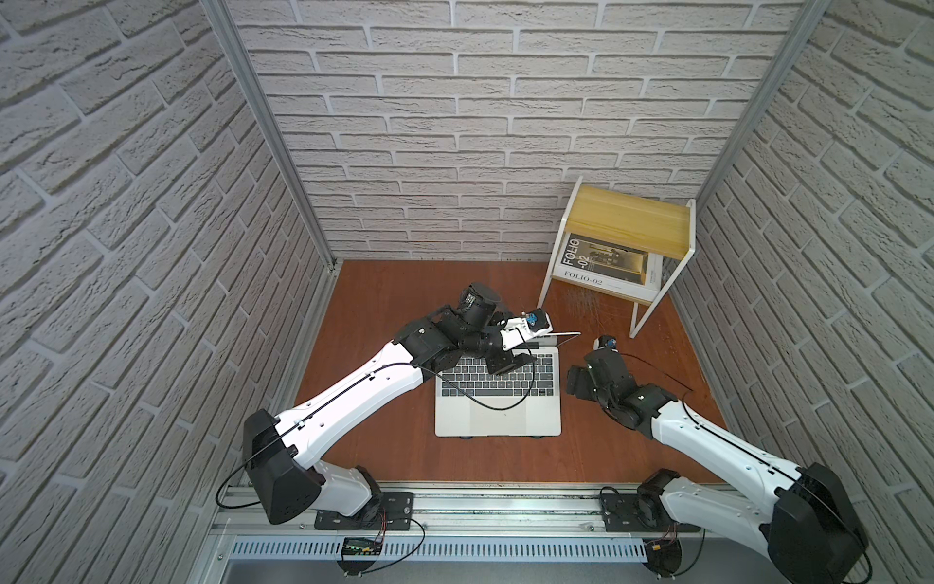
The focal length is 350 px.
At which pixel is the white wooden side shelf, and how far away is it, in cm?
(652, 225), 86.7 cm
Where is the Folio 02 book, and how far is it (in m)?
(586, 259), 0.962 m
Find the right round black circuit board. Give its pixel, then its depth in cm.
(663, 555), 71.5 cm
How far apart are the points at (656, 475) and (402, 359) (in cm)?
56.7
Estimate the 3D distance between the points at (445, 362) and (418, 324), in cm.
7.1
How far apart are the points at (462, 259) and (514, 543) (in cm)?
84.6
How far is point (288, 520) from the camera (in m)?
0.443
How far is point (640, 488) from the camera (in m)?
0.690
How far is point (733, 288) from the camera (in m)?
0.938
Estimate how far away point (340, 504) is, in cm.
58.6
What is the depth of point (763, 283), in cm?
83.3
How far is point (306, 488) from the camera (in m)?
0.426
